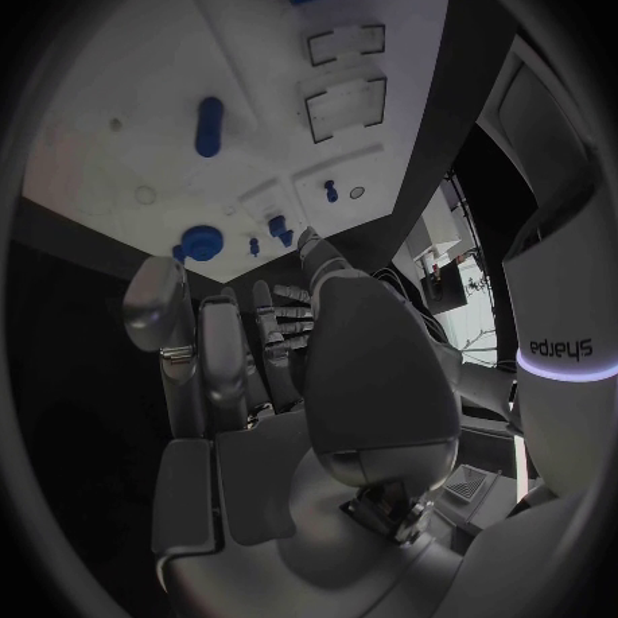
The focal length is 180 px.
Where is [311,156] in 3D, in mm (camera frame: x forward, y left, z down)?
(166, -3, -129)

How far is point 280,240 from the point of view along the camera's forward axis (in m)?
0.302

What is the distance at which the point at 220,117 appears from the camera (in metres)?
0.083

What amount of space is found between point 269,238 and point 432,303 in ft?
5.804

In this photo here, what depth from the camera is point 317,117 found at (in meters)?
0.112

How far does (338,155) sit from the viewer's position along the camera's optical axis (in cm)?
17.1

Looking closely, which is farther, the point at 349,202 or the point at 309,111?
the point at 349,202

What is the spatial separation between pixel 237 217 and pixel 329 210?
0.134m

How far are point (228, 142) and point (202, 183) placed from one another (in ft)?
0.163

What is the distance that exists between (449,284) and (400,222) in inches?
57.31

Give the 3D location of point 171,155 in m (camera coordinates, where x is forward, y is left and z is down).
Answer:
(0.102, 0.113, -0.101)

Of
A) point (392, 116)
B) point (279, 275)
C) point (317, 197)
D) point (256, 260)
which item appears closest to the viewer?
point (392, 116)

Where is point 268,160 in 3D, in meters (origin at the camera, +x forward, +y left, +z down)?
(0.155, 0.040, -0.119)

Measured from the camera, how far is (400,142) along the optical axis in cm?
16.4

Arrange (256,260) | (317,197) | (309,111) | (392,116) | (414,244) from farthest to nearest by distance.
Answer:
1. (414,244)
2. (256,260)
3. (317,197)
4. (392,116)
5. (309,111)

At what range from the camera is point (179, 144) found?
98mm

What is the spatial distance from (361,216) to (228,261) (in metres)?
0.250

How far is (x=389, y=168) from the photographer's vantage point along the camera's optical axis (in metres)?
0.204

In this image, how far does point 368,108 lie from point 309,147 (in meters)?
0.067

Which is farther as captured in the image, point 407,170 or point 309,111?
point 407,170

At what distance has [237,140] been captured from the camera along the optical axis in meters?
0.122

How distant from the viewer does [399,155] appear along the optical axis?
0.184 metres
